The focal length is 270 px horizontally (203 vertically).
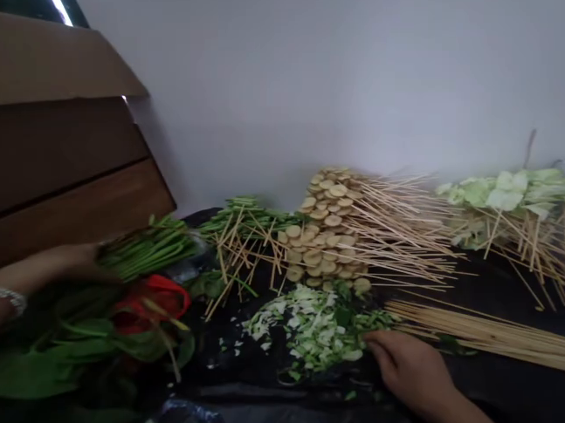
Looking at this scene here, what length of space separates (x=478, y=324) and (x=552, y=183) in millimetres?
354

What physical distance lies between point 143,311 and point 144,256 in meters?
0.13

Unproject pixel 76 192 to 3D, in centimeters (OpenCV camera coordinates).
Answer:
(-37.5, -5.0, 61.0)

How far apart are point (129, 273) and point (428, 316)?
1.580 feet

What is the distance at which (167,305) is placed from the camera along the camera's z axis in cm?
45.7

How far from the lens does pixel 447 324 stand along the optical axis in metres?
0.38

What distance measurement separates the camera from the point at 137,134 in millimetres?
675

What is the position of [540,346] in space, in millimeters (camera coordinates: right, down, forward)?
(351, 246, 317)

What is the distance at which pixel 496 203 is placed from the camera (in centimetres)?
43.4

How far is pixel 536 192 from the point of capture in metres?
0.41

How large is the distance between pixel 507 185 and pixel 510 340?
33.6 centimetres

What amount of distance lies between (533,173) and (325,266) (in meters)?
0.49

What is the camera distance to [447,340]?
0.35 m

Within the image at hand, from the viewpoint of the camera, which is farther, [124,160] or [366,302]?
[124,160]

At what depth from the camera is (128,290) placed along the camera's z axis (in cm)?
49.8

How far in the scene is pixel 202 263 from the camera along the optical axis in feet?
1.92

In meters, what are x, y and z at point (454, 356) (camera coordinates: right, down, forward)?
(0.228, 0.255, 0.332)

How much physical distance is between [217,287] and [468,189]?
0.52 meters

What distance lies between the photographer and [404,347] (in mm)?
305
